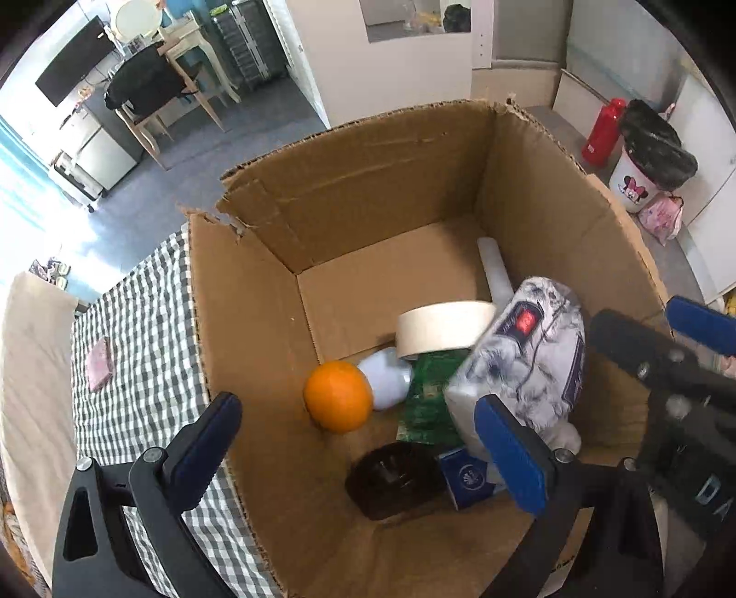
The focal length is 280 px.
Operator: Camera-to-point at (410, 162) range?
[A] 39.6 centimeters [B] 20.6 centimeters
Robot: [B]
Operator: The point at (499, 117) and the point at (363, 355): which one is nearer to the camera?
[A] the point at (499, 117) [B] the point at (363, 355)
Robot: [A]
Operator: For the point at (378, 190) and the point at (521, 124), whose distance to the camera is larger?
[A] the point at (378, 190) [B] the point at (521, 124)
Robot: [A]
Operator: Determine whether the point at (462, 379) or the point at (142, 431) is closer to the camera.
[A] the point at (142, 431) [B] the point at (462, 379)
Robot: [B]
